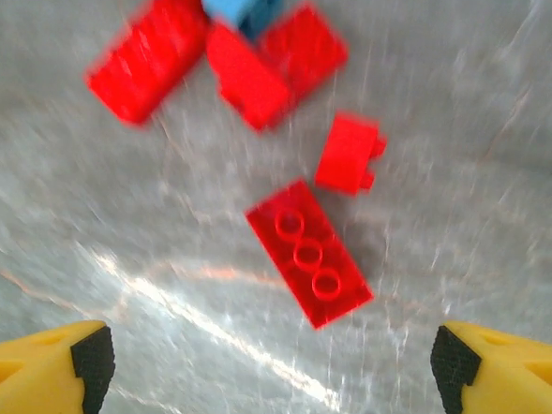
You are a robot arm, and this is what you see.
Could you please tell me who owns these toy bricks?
I'm afraid the photo can't show who owns them.
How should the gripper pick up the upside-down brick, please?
Gently, by its two long sides.
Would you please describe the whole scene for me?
Several red toy bricks and a blue piece lie on a grey, marbled surface with pale streaks. Most are grouped near the top, while one lies upside down near the middle. Two yellow gripper fingers with dark pads reach in from the lower left and lower right.
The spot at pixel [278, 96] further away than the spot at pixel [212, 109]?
no
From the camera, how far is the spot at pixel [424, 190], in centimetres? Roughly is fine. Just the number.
18
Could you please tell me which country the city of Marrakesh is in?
Morocco.
